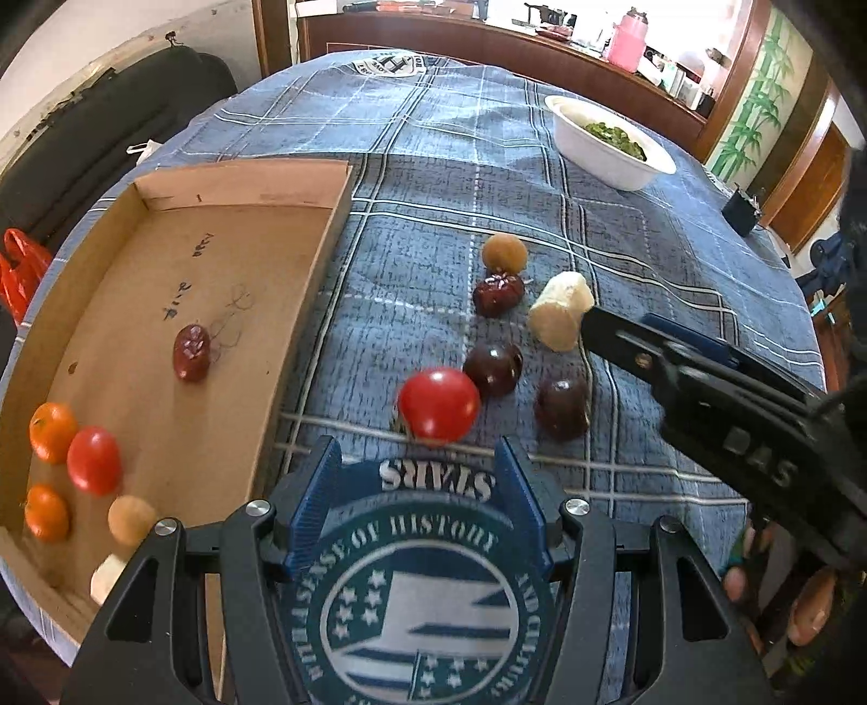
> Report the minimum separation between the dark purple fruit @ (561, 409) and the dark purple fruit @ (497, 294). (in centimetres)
about 5 cm
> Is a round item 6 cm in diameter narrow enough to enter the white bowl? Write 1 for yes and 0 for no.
1
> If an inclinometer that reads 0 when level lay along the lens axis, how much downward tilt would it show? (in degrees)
about 62 degrees
